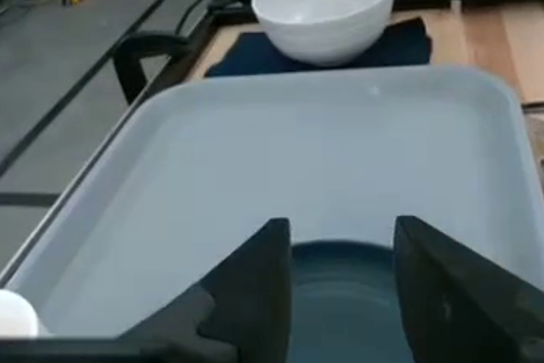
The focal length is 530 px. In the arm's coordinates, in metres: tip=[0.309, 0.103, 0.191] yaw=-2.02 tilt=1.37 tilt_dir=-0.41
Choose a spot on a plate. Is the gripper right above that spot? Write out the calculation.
Plate: pixel (345, 304)
Going straight down, the gripper lands: below the image
Gap right in the image ≈ -0.014 m
Gap up in the image ≈ 0.143 m
Image right, in the arm's axes = (cos(yaw), sin(yaw)) = (cos(-2.02), sin(-2.02)) = (-0.434, -0.901)
Image up, in the arm's axes = (-sin(yaw), cos(yaw)) = (0.901, -0.434)
Move = gap right × image right + gap up × image up = -0.014 × (-0.434, -0.901) + 0.143 × (0.901, -0.434) = (0.135, -0.049) m
New position = tip + move = (0.309, 0.103) + (0.135, -0.049) = (0.444, 0.054) m
Distance to move = √(0.135² + (-0.049)²) = 0.144 m
Lined up (within 0.02 m)? 0.144 ≥ 0.02, so no
